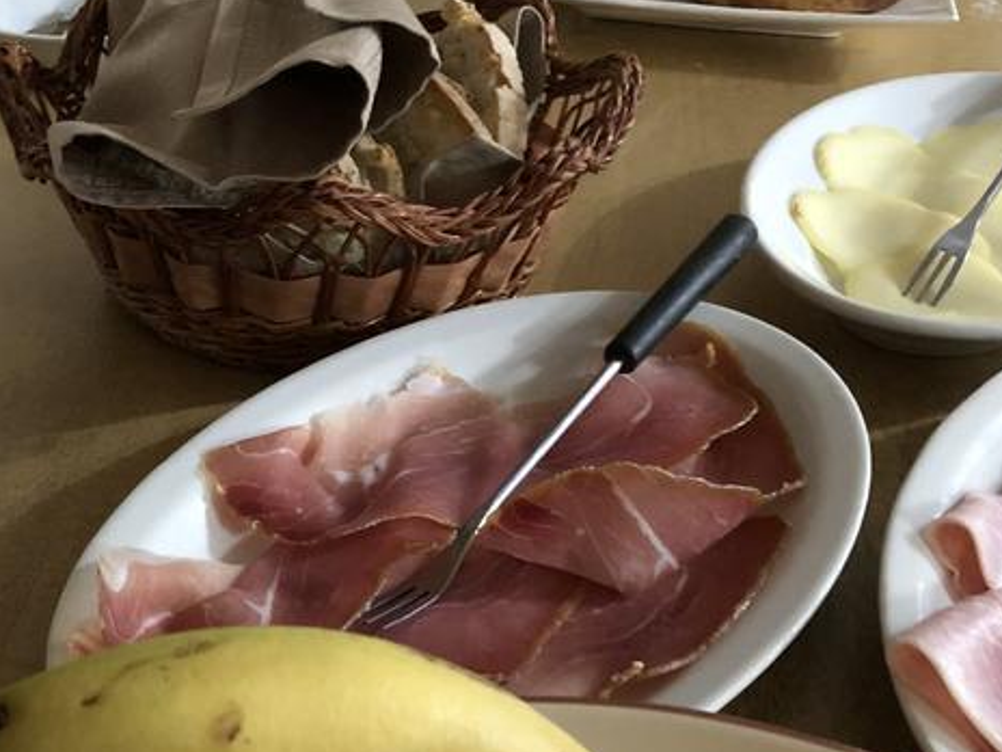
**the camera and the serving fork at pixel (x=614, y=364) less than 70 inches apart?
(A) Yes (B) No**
(A) Yes

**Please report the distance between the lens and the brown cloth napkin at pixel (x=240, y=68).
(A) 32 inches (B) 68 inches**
(A) 32 inches

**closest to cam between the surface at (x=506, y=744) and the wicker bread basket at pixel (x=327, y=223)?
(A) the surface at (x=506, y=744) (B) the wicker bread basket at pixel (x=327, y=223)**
(A) the surface at (x=506, y=744)

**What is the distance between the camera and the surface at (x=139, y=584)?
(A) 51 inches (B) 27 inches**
(B) 27 inches

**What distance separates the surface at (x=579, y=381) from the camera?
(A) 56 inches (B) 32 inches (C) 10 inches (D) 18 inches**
(B) 32 inches

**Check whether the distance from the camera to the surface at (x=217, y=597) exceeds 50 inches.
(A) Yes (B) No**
(B) No

